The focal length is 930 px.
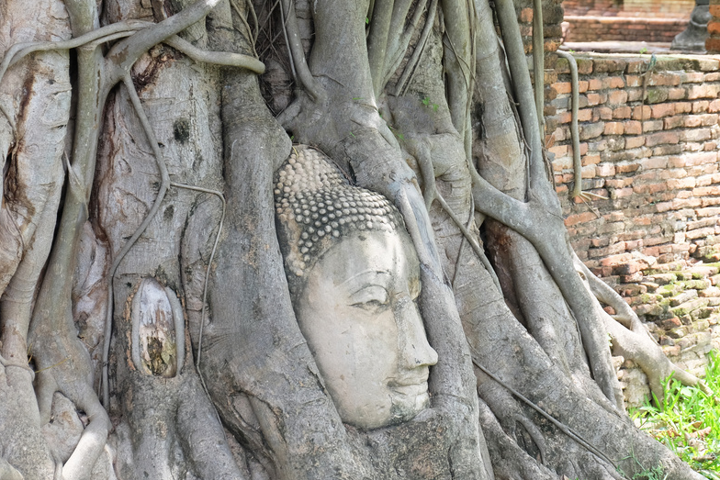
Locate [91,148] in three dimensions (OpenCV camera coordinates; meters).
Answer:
(-0.78, -0.27, 2.74)

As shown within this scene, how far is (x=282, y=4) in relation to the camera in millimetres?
3324

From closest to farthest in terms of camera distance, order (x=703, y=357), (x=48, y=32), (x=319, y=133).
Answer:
(x=48, y=32) < (x=319, y=133) < (x=703, y=357)

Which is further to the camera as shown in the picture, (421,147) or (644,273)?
(644,273)

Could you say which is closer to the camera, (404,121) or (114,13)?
(114,13)

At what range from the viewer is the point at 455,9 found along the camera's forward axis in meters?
3.79

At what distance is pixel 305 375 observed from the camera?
2.71m

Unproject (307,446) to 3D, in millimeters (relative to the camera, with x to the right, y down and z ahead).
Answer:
(-150, 588, 2633)

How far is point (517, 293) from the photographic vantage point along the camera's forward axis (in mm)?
3997

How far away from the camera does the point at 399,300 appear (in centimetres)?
296

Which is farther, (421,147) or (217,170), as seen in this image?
(421,147)

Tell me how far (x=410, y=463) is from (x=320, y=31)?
1.53 meters

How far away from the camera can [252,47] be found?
317 centimetres

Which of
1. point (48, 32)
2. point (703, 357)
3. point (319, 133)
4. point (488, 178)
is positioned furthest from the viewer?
point (703, 357)

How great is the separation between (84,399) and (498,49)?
238 centimetres

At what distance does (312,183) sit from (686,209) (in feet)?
10.9

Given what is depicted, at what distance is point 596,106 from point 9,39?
3.42m

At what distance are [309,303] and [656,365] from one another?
230 cm

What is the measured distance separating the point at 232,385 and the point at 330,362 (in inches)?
12.0

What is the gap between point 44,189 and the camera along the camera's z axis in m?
2.60

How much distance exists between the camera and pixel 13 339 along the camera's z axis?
258 cm

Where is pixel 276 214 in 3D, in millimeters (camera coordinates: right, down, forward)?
(-261, -81, 2930)

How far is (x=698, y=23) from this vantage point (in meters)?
10.4
